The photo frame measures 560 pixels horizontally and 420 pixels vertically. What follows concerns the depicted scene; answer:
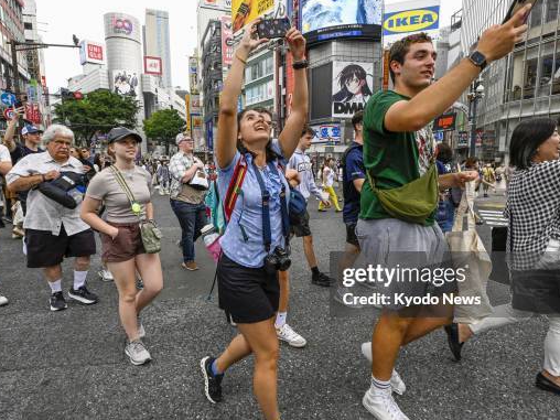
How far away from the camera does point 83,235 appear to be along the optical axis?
4.04m

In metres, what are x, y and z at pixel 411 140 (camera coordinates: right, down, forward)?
(0.71, -0.38, 1.92)

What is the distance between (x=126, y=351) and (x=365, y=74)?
143ft

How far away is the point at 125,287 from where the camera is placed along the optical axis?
9.58ft

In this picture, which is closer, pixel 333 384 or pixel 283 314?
pixel 333 384

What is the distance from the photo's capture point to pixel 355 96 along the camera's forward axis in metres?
42.0

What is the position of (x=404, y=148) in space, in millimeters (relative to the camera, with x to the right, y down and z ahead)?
(660, -331, 1896)

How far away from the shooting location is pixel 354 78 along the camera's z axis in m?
41.2

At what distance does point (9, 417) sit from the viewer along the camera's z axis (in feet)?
7.30

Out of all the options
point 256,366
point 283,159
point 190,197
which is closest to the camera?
point 256,366

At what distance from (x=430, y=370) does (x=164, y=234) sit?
691cm

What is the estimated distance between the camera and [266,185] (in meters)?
1.96

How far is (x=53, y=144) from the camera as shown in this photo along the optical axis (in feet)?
12.1

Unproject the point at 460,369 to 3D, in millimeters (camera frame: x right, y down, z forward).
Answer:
(1392, 1235, 2786)

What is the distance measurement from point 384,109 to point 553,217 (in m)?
1.44

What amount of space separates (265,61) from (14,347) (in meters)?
52.1

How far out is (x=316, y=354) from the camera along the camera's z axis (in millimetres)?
2997

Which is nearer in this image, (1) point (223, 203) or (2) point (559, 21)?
(1) point (223, 203)

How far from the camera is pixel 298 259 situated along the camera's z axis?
5957mm

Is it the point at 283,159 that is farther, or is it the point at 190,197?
the point at 190,197

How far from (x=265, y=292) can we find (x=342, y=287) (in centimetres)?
54

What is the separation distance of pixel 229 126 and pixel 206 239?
1032mm

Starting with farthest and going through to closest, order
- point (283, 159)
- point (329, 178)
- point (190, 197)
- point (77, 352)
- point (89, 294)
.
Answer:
point (329, 178)
point (190, 197)
point (89, 294)
point (77, 352)
point (283, 159)
